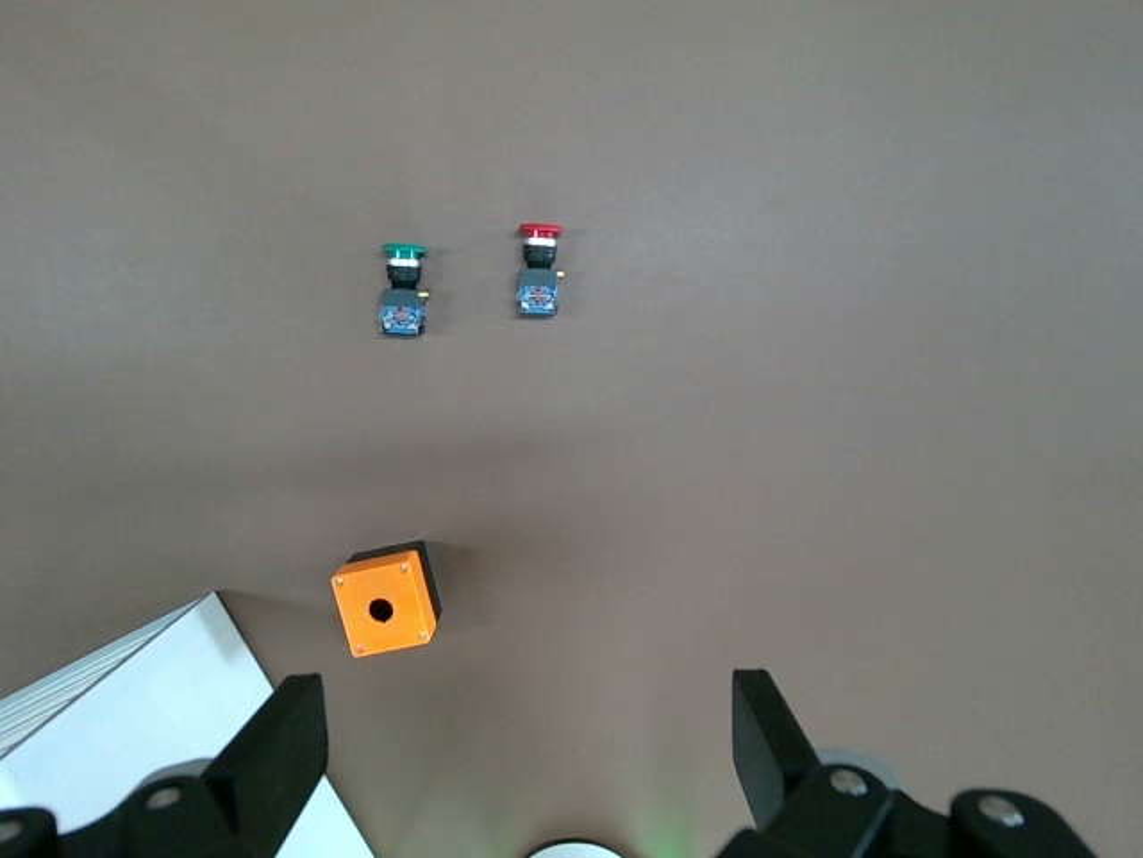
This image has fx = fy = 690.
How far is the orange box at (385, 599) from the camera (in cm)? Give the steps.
True size ≈ 8.6 cm
Edges: (340, 611), (435, 587)
Size in pixels = √((435 − 340)² + (611 − 587)²) = 98 px
Depth = focal length × true size ÷ size in pixels = 690 × 8.6 ÷ 98 = 60.6 cm
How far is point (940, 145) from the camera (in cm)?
60.9
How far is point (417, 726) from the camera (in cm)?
69.9
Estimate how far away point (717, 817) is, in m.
0.718
